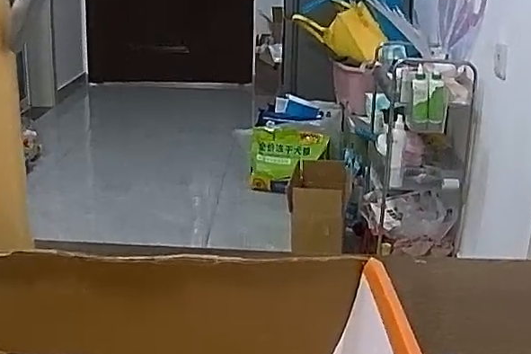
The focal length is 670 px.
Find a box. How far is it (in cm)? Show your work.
Pixel: (319, 190)
Endpoints: (288, 207), (345, 207)
Span in pixels = 345 - 288 = 57 px
True span ≈ 17.4 cm
Distance = focal length * true span / span in pixels = 670 * 17.4 / 57 = 204.5 cm
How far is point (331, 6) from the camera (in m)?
2.59
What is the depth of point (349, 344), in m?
0.32
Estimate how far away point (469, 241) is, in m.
1.85
